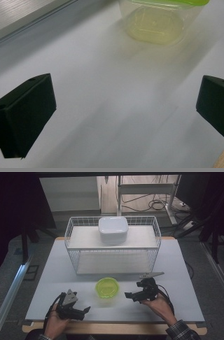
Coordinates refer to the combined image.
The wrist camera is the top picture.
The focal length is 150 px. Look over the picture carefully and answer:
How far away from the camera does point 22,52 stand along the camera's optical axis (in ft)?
0.57

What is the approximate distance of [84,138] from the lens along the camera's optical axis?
12.3cm

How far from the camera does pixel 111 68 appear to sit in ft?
0.51

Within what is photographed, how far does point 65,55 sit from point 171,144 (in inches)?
5.33

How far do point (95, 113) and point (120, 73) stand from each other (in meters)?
0.05

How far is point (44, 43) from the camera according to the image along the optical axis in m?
0.18

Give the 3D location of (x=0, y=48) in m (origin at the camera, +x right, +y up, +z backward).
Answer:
(-0.131, 0.042, -0.180)

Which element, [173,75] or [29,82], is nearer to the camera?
[29,82]

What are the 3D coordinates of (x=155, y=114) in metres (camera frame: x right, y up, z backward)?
(0.037, -0.026, -0.130)

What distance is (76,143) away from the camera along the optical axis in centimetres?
12.1

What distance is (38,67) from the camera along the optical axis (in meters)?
0.16

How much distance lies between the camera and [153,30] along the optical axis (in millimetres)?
182

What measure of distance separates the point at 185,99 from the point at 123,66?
0.07 meters

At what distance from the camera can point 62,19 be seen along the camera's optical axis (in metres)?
0.20

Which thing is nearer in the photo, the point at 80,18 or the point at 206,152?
the point at 206,152

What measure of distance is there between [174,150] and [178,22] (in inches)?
5.99

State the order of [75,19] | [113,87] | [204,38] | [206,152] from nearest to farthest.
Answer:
[206,152] < [113,87] < [204,38] < [75,19]
